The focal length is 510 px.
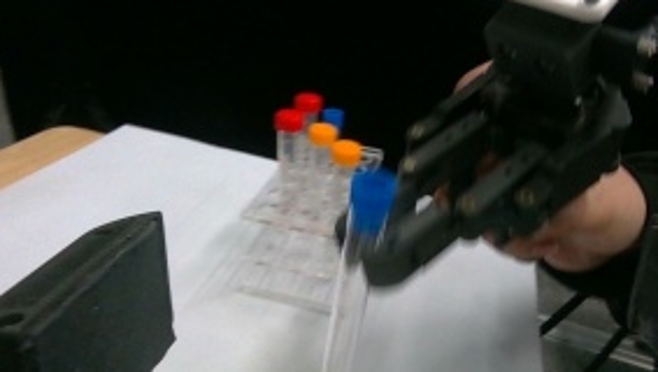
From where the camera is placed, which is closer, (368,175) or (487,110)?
(368,175)

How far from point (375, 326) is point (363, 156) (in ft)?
0.55

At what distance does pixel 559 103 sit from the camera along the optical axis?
0.700ft

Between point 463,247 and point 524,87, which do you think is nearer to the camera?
point 524,87

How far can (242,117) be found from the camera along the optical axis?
47.35 inches

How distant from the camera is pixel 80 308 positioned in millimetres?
64

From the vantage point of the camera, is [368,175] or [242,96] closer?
[368,175]

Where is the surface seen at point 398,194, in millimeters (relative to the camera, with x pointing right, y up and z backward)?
(30, -4, -217)

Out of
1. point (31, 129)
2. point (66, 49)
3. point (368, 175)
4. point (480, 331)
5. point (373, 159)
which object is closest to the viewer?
point (368, 175)

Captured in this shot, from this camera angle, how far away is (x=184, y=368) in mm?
325

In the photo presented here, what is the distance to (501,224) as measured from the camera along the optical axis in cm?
19.7

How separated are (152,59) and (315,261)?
1017mm

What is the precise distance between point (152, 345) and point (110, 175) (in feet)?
1.62

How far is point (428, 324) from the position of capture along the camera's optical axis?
0.39m

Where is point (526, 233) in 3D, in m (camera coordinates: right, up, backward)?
(0.079, -0.019, -0.198)

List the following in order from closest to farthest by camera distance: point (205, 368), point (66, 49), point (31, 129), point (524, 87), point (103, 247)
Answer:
1. point (103, 247)
2. point (524, 87)
3. point (205, 368)
4. point (66, 49)
5. point (31, 129)

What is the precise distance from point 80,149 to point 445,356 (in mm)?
490

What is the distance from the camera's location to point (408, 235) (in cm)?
19.0

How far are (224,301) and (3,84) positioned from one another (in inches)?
54.35

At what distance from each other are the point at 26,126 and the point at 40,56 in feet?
0.73

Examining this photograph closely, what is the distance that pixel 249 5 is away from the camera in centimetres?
108.2

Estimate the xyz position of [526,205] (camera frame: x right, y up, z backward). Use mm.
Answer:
(77, -8, -192)

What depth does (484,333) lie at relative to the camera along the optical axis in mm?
383
